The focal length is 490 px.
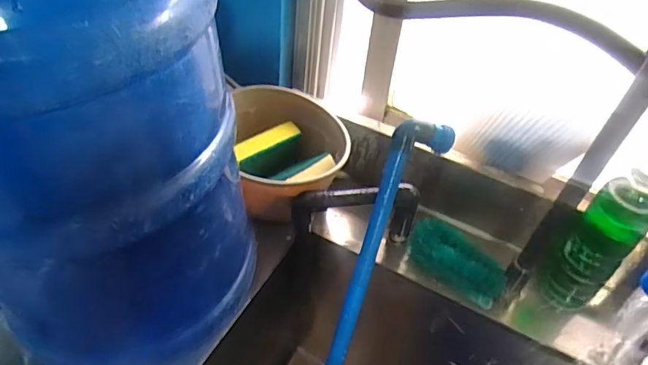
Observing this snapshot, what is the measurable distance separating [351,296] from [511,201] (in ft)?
0.761

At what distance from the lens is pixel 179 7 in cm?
30.2

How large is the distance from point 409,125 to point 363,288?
0.639 feet

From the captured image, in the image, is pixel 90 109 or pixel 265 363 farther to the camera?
pixel 265 363

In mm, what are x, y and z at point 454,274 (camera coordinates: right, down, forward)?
(155, 109, 583)

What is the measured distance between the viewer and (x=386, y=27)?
69.0cm

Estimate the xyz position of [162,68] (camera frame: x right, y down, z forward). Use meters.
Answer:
(-0.099, -0.069, 0.300)

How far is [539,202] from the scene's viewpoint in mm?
578

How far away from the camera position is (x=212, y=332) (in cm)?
49.8

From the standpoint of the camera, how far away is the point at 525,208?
0.599 meters

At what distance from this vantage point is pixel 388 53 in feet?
2.350

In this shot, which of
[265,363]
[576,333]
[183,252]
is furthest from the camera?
[265,363]

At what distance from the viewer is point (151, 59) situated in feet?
0.950

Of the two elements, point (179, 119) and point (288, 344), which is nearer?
point (179, 119)

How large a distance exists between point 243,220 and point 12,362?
29.7 cm

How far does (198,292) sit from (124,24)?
0.267m

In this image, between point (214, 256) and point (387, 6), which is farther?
point (387, 6)

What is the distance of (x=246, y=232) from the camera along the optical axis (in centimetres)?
52.2

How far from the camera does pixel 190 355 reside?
0.496 metres

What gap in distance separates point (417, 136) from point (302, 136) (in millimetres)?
181

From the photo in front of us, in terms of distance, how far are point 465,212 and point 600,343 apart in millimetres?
224

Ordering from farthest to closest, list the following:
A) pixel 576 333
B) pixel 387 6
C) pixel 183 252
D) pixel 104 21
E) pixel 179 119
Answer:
pixel 387 6 → pixel 576 333 → pixel 183 252 → pixel 179 119 → pixel 104 21

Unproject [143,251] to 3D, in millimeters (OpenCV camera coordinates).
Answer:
(-137, 52, 373)
